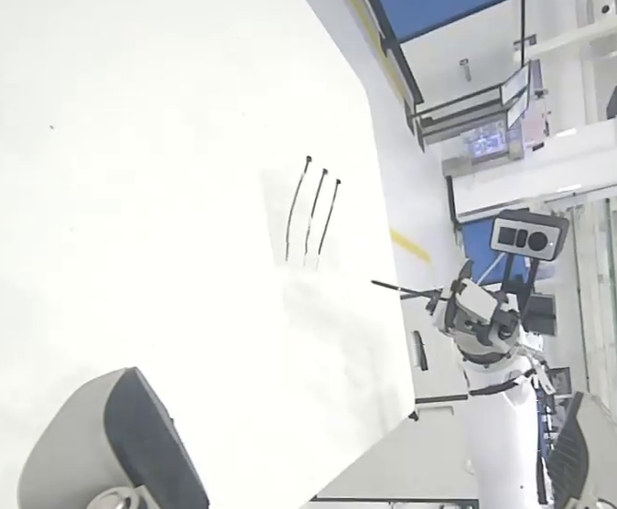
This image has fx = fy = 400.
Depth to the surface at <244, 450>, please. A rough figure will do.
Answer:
approx. 30 cm
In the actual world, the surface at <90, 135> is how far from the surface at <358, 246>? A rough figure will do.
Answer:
approx. 37 cm
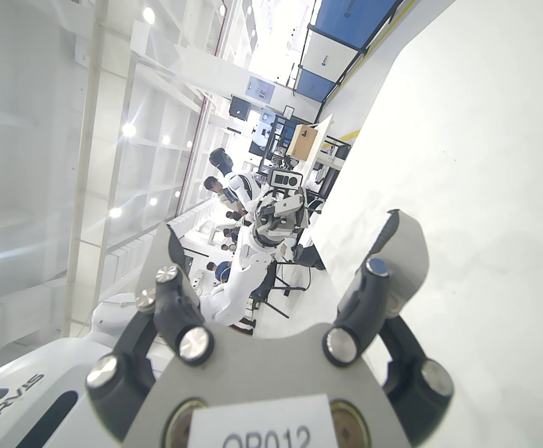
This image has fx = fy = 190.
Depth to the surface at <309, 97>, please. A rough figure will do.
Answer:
approx. 442 cm
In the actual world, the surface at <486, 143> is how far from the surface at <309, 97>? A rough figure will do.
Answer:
approx. 497 cm
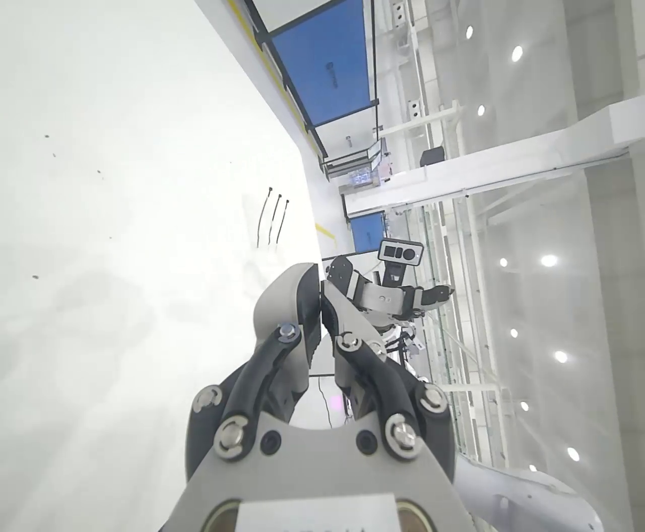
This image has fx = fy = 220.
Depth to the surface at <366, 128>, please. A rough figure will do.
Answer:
approx. 225 cm
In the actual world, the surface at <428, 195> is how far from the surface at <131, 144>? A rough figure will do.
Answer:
approx. 333 cm
